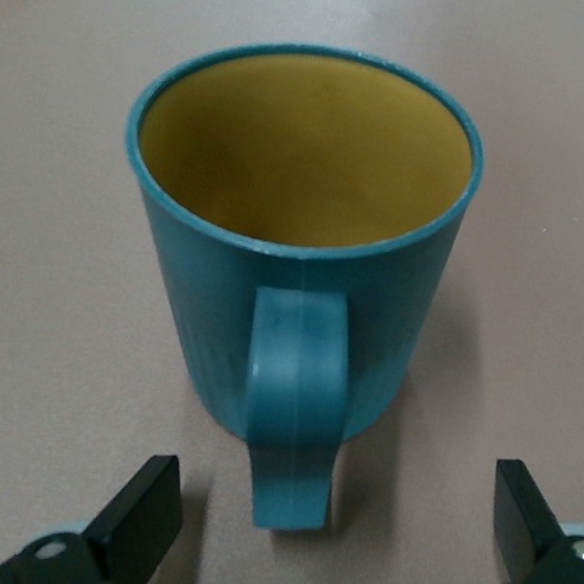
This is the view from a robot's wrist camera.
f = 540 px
In the image from the wrist camera, what shift lines the gripper up on the cup? Report lengths in cm. No need to be exact.
left 1 centimeter and up 9 centimeters

